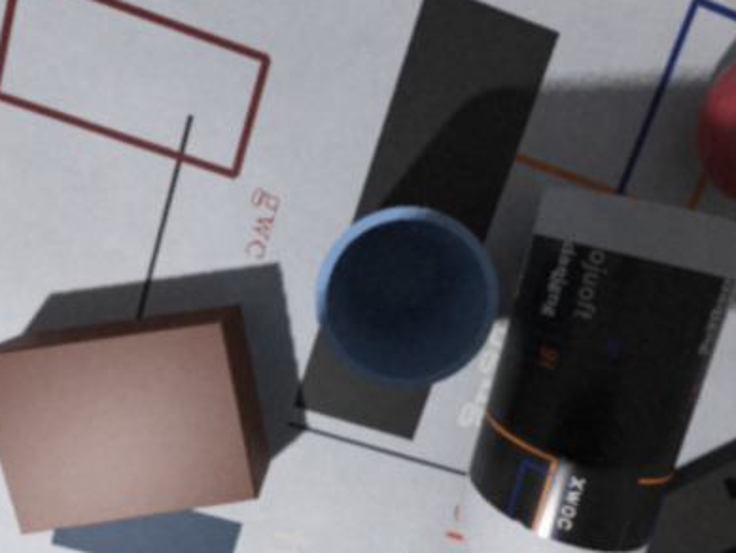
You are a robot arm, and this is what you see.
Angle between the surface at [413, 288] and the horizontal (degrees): 0
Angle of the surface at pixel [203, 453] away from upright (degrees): 90
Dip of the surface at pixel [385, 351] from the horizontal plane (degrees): 85
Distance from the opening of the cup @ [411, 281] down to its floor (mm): 61
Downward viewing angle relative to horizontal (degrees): 82
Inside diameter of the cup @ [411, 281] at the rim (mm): 42
